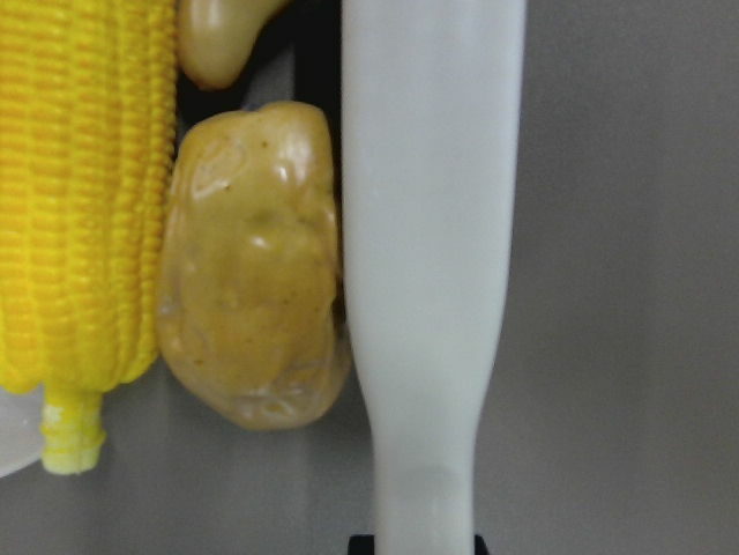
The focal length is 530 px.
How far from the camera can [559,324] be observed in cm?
18.8

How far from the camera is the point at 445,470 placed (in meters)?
0.121

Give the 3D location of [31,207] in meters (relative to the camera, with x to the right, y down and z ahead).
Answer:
(-0.083, -0.017, 0.130)

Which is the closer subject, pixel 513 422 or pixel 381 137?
pixel 381 137

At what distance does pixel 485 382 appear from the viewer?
0.121m

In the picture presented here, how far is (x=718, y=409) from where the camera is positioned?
197mm

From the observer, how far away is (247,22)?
14.4cm

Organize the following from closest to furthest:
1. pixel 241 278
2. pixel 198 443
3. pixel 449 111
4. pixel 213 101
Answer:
pixel 449 111, pixel 241 278, pixel 213 101, pixel 198 443

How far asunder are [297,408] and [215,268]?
45 mm

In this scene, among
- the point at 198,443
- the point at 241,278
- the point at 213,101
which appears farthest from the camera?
the point at 198,443

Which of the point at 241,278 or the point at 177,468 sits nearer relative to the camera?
the point at 241,278

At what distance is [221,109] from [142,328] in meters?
0.073

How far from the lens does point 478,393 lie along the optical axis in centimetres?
12.0

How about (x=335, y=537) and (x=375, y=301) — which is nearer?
(x=375, y=301)

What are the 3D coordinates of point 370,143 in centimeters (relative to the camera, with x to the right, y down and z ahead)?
(0.0, -2.7, 10.9)

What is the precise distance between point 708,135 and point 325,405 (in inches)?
5.94

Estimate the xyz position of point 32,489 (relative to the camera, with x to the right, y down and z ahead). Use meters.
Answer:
(-0.126, 0.080, 0.198)

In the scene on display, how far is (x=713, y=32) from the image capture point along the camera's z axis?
6.61 inches

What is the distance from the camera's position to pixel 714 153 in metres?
0.176

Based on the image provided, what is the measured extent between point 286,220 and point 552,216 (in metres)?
0.096

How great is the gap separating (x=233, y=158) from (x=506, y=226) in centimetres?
6.6

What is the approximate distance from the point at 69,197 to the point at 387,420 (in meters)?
0.093

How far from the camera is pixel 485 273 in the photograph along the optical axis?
0.373 ft
